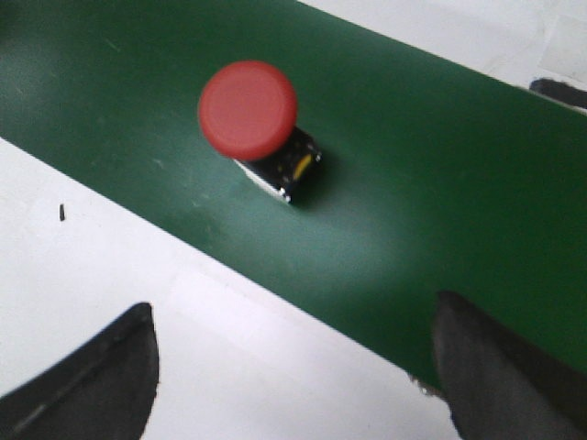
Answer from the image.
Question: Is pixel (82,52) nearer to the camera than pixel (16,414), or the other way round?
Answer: Pixel (16,414)

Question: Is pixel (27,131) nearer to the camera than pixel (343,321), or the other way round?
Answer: Pixel (343,321)

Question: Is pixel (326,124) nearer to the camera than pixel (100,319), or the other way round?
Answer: Pixel (326,124)

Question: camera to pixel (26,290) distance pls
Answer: 0.323 metres

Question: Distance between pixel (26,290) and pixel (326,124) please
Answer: 0.245 metres

